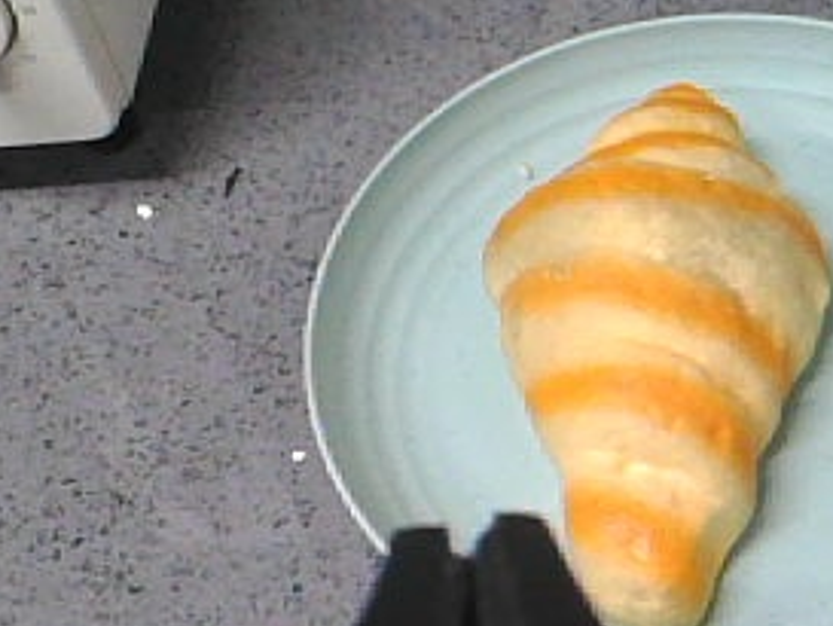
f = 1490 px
Prompt: Determine whether the golden-yellow bread at column 654, row 276 is narrower than 4 cm. True or false?
Response: False

Prompt: Please report the distance between the lens and the golden-yellow bread at column 654, row 276. Reply in plain English.
Response: The golden-yellow bread at column 654, row 276 appears at a camera distance of 33.7 cm.

